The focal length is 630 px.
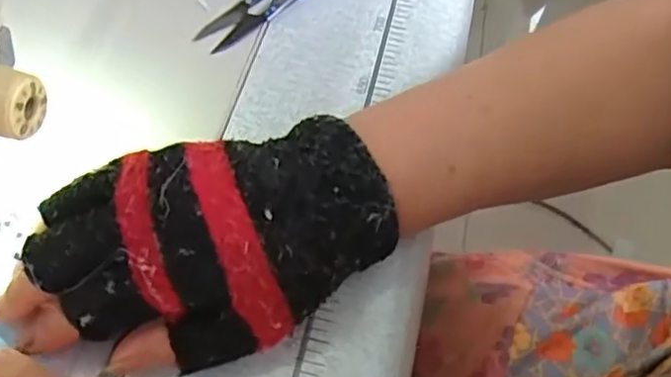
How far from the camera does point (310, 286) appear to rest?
246 millimetres

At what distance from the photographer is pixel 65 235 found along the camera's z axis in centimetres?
23.5

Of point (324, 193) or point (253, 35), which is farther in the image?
point (253, 35)

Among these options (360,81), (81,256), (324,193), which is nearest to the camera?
(81,256)

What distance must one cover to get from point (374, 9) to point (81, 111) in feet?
0.600

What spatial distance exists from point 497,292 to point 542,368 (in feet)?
0.199

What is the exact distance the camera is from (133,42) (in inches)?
14.27

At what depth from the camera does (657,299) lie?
1.422 feet

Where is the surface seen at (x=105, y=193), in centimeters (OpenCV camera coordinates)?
(-9.0, 0.2, 24.3)

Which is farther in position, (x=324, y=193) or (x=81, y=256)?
(x=324, y=193)

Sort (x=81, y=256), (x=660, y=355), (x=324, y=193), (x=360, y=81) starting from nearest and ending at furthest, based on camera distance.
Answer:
1. (x=81, y=256)
2. (x=324, y=193)
3. (x=360, y=81)
4. (x=660, y=355)

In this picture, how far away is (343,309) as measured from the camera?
0.928 feet

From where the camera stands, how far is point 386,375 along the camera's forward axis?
0.276m

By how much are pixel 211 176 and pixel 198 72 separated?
0.433 feet

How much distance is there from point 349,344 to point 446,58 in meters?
0.184

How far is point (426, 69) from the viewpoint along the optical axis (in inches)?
14.38

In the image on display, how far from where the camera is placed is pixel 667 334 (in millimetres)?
411

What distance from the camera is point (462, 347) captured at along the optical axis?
1.409 ft

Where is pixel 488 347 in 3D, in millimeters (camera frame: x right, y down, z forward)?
(104, 109, 428)

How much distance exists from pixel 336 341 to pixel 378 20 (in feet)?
0.662

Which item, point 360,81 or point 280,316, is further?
point 360,81

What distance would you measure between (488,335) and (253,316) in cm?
24.5

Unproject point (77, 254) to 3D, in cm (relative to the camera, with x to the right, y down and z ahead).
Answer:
(-9.6, 2.5, 23.0)
